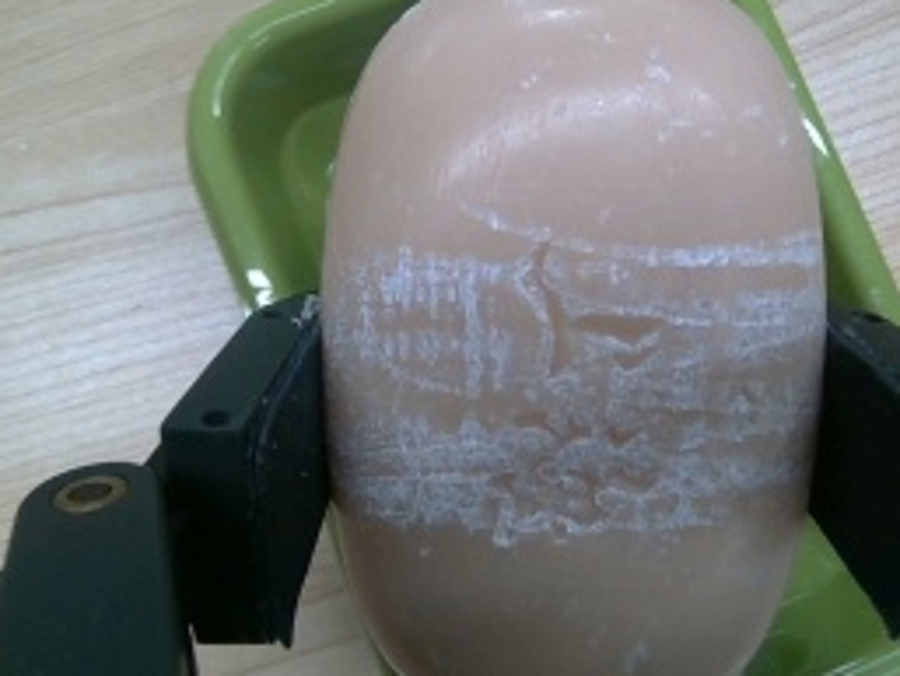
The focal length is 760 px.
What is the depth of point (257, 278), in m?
0.107
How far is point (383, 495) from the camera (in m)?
0.073
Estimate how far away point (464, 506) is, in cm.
7.1
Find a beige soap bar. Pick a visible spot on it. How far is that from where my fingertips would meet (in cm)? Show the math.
Where the fingertips would meet: at (548, 387), depth ≈ 11.4 cm
Beige soap bar: at (572, 257), depth ≈ 6.6 cm
Forward = object depth - fingertip depth = 6.6 - 11.4 = -4.8 cm
Right of the fingertips ≈ -0.2 cm
Down from the fingertips ≈ -1.4 cm
Distance = sqrt(forward^2 + right^2 + down^2) = sqrt((-4.8)^2 + (-0.2)^2 + (-1.4)^2) = 5.0 cm
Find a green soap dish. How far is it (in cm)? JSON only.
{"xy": [278, 75], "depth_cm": 11.6}
